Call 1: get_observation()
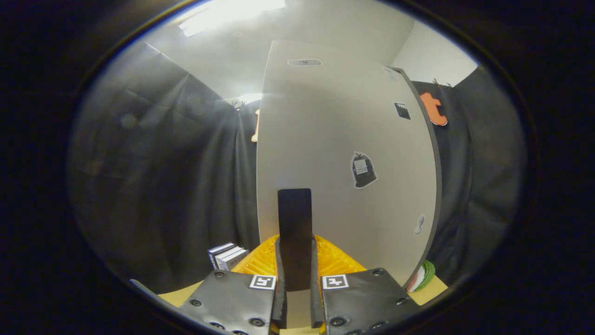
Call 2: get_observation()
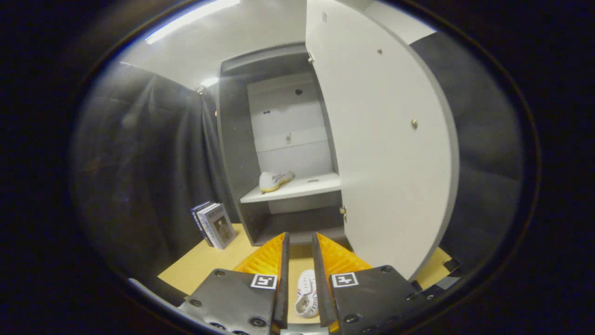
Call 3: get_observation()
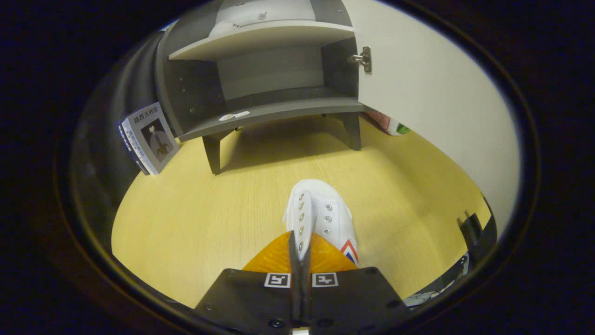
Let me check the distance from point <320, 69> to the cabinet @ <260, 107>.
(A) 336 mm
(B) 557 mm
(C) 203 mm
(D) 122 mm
A
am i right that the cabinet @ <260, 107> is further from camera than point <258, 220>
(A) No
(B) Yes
B
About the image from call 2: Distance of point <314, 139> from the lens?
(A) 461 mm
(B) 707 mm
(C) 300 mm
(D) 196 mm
B
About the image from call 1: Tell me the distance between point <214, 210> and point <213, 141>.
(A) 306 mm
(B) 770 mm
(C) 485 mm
C
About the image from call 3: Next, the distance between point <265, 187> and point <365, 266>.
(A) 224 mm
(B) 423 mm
A
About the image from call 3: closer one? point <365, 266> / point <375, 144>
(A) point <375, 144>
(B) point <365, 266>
B
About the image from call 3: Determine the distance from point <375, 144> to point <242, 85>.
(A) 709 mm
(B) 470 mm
B
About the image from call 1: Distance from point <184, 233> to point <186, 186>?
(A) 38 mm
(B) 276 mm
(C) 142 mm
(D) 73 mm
B
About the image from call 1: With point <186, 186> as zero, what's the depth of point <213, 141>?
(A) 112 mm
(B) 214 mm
B
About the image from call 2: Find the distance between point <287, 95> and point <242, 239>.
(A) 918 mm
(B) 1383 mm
A
